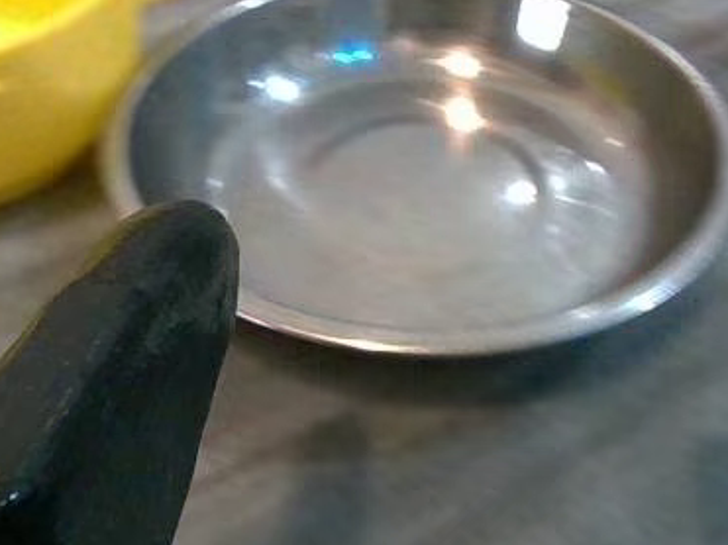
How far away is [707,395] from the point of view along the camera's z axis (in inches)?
6.69

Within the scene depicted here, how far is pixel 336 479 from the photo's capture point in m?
0.16

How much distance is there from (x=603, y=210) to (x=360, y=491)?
0.318ft

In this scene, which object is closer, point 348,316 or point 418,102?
point 348,316

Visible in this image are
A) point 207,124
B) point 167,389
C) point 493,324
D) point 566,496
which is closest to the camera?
point 167,389

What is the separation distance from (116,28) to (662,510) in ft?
0.54

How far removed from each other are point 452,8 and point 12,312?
0.492 feet

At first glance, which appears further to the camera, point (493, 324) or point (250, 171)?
point (250, 171)

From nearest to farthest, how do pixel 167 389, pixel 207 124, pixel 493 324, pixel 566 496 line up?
pixel 167 389
pixel 566 496
pixel 493 324
pixel 207 124

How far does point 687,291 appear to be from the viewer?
189mm

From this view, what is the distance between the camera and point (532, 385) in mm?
173

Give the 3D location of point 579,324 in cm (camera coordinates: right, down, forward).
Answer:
(4.1, 1.0, 14.9)

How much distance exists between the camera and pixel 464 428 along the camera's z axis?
0.17 m

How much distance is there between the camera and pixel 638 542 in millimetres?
149

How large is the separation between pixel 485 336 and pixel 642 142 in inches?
3.96

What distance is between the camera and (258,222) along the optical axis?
0.20 metres

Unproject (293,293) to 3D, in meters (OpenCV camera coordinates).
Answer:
(-0.016, 0.004, 0.187)

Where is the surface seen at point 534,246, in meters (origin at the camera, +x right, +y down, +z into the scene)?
(0.043, -0.007, 0.199)

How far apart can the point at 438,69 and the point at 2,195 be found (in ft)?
0.41

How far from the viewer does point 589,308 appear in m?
0.15

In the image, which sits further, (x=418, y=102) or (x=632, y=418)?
(x=418, y=102)

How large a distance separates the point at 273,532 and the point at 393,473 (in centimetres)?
2.5

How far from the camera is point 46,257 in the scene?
0.20 m
